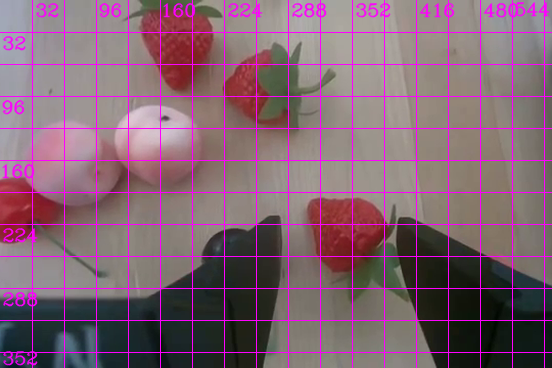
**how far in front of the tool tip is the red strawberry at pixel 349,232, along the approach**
The red strawberry at pixel 349,232 is 1.9 centimeters ahead.

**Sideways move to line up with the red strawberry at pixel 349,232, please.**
0.7 centimeters to the right, more or less.

